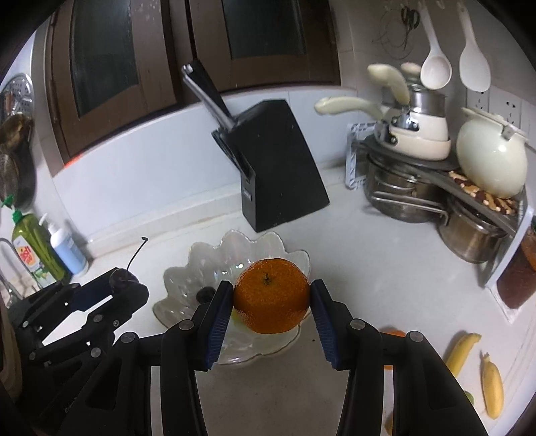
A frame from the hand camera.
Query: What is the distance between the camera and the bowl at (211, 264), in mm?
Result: About 297 mm.
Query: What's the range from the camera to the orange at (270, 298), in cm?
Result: About 10.5 cm.
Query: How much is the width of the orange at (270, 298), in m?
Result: About 0.043 m.
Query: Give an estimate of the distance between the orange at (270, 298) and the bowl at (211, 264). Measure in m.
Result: About 0.212 m.
